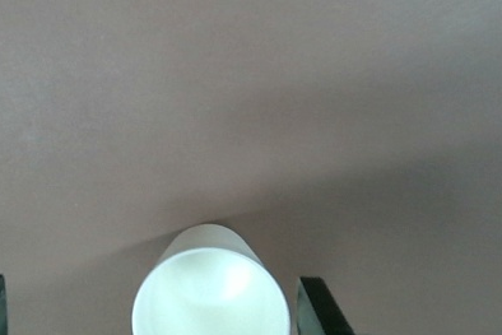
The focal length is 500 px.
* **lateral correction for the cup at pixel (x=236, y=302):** Right
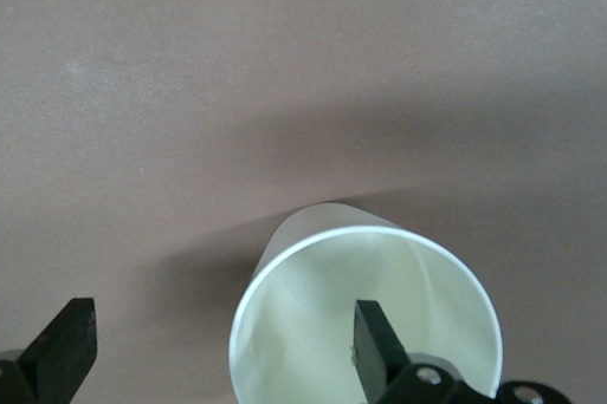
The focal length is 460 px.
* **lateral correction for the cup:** Right
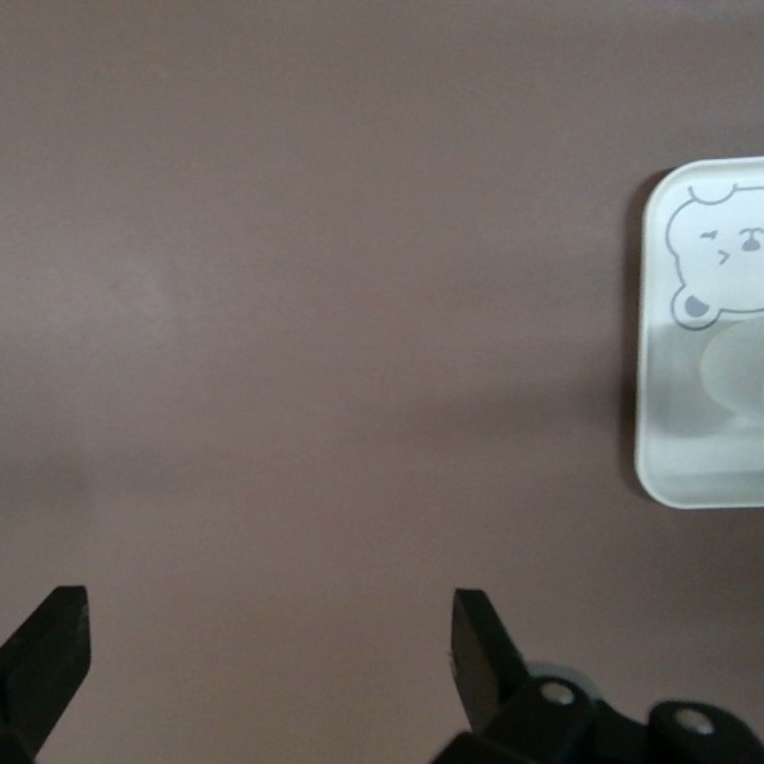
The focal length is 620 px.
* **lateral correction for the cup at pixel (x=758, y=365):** Right
